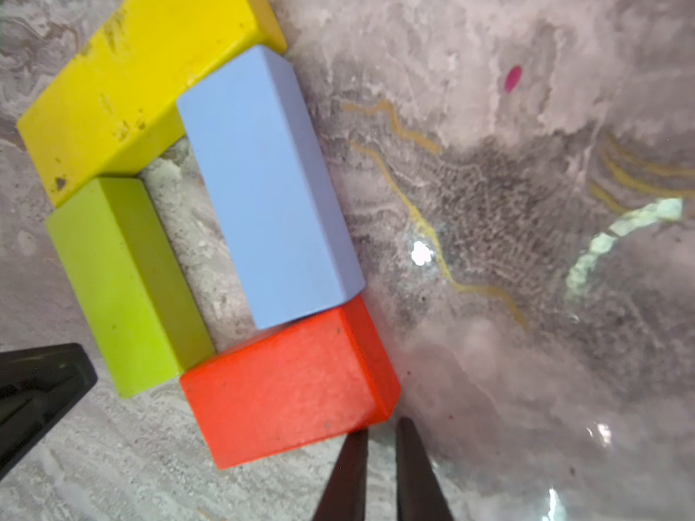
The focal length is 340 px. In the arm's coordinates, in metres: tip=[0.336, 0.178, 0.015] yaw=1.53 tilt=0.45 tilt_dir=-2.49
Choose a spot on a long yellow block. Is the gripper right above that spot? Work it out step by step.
Long yellow block: at (101, 123)
Where the gripper would land: (385, 430)
Error right in the image ≈ -0.080 m
Error up in the image ≈ 0.083 m
Image right, in the arm's axes = (cos(yaw), sin(yaw)) = (cos(1.53), sin(1.53)) = (0.041, 0.999)
Image up, in the arm's axes = (-sin(yaw), cos(yaw)) = (-0.999, 0.041)
Move = error right × image right + error up × image up = -0.080 × (0.041, 0.999) + 0.083 × (-0.999, 0.041) = (-0.086, -0.077) m
Goal = tip + move = (0.336, 0.178) + (-0.086, -0.077) = (0.250, 0.101) m
Length of the move = √((-0.086)² + (-0.077)²) = 0.115 m
Lined up (within 0.02 m)? 0.115 ≥ 0.02, so no
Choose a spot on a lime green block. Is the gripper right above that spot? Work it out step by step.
Lime green block: at (111, 243)
Where the gripper would land: (385, 430)
Error right in the image ≈ -0.081 m
Error up in the image ≈ 0.051 m
Image right, in the arm's axes = (cos(yaw), sin(yaw)) = (cos(1.53), sin(1.53)) = (0.041, 0.999)
Image up, in the arm's axes = (-sin(yaw), cos(yaw)) = (-0.999, 0.041)
Move = error right × image right + error up × image up = -0.081 × (0.041, 0.999) + 0.051 × (-0.999, 0.041) = (-0.054, -0.079) m
Goal = tip + move = (0.336, 0.178) + (-0.054, -0.079) = (0.282, 0.099) m
Length of the move = √((-0.054)² + (-0.079)²) = 0.096 m
Lined up (within 0.02 m)? 0.096 ≥ 0.02, so no
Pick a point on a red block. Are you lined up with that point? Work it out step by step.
Red block: at (303, 386)
Where the gripper would land: (385, 430)
Error right in the image ≈ -0.018 m
Error up in the image ≈ 0.018 m
Image right, in the arm's axes = (cos(yaw), sin(yaw)) = (cos(1.53), sin(1.53)) = (0.041, 0.999)
Image up, in the arm's axes = (-sin(yaw), cos(yaw)) = (-0.999, 0.041)
Move = error right × image right + error up × image up = -0.018 × (0.041, 0.999) + 0.018 × (-0.999, 0.041) = (-0.019, -0.017) m
Goal = tip + move = (0.336, 0.178) + (-0.019, -0.017) = (0.317, 0.161) m
Length of the move = √((-0.019)² + (-0.017)²) = 0.025 m
Lined up (within 0.02 m)? 0.025 ≥ 0.02, so no
